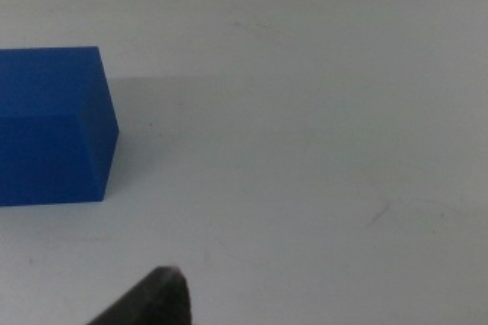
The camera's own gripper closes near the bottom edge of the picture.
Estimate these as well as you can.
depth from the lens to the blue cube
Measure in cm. 27.5 cm
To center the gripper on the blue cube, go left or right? left
